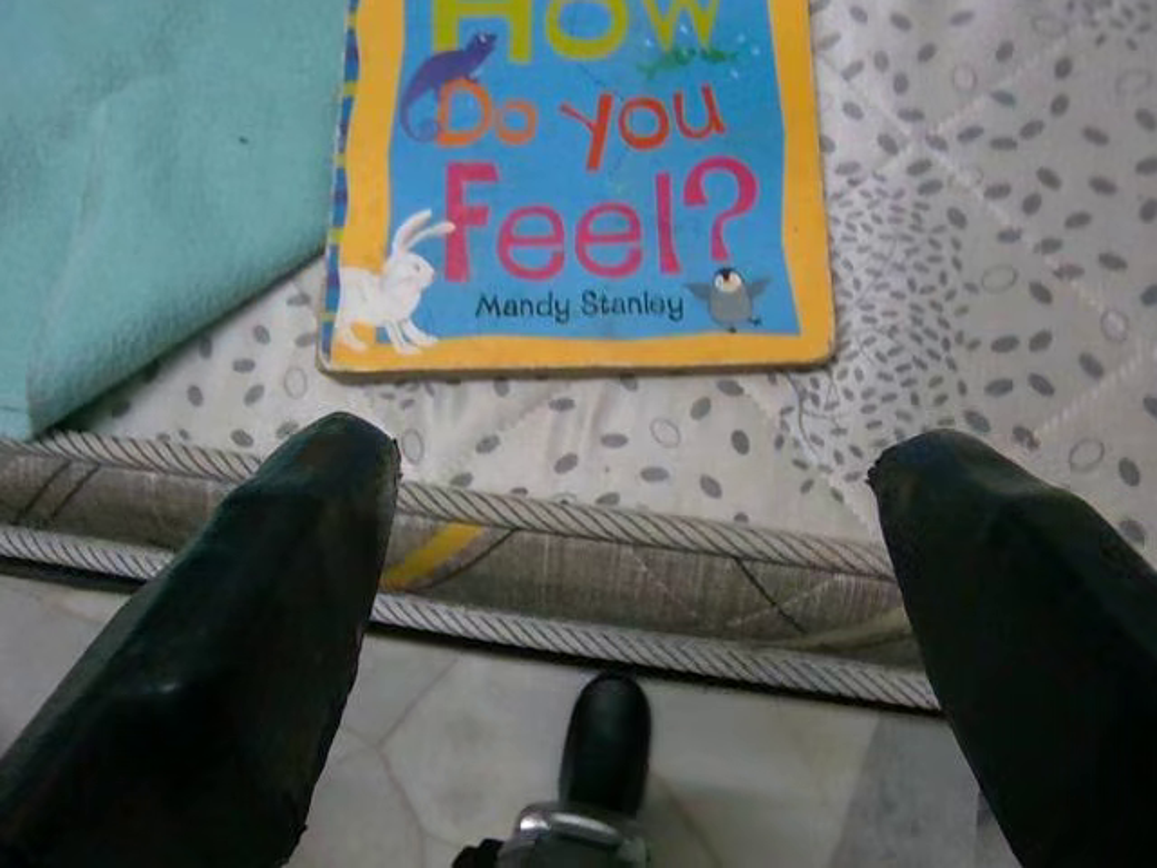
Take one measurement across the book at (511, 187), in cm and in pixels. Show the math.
Real size ≈ 18.6 cm
Edge pixels: (333, 187), (823, 187)
Size in the image = 823 - 333 = 490 px
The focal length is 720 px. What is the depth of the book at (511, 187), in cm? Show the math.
Distance from the camera = focal length × real size / size in the image = 720 × 18.6 / 490 = 27.3 cm
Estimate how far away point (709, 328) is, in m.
0.26
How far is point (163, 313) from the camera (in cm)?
27.3
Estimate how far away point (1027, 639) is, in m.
0.07
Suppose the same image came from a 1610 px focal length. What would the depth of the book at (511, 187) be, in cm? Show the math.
Distance from the camera = focal length × real size / size in the image = 1610 × 18.6 / 490 = 61.1 cm
